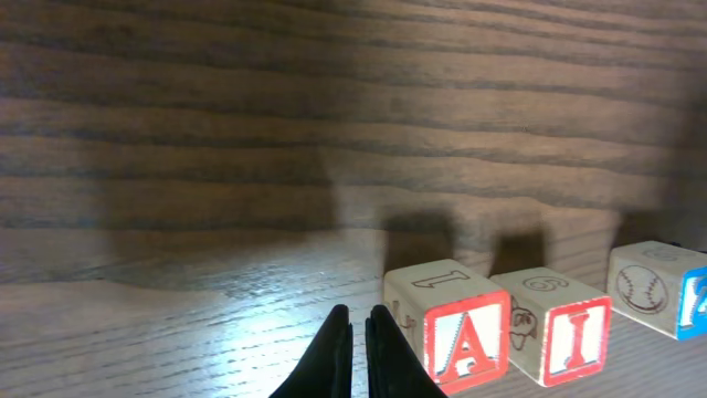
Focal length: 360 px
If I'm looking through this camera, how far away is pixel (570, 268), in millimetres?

157 millimetres.

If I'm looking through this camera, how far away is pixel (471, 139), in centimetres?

12.9 centimetres.

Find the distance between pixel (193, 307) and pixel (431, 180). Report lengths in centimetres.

8.7 centimetres.

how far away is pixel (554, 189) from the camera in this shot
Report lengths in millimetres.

146 millimetres.

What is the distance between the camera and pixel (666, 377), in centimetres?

19.6 centimetres.

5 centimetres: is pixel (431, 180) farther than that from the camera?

Yes.

